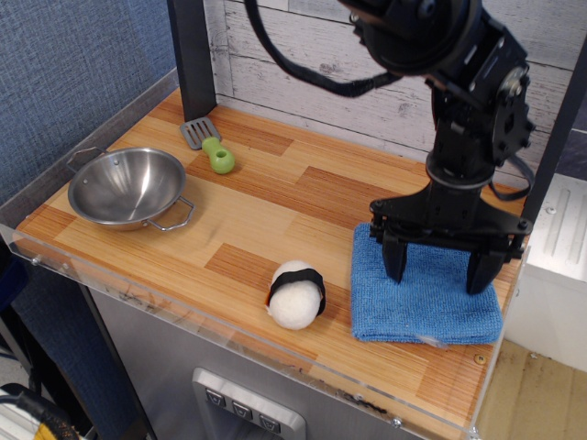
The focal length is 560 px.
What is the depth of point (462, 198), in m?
0.340
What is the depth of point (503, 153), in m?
0.313
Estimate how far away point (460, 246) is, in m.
0.379
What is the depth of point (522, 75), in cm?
28.0
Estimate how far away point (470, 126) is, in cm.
30.5
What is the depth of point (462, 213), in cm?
34.8
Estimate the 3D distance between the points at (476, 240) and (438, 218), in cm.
3.8
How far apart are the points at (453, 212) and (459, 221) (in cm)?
0.9
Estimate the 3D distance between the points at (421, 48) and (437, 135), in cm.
10.9
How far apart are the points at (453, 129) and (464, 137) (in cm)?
0.8
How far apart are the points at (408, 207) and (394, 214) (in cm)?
1.1
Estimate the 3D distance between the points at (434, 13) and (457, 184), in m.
0.129
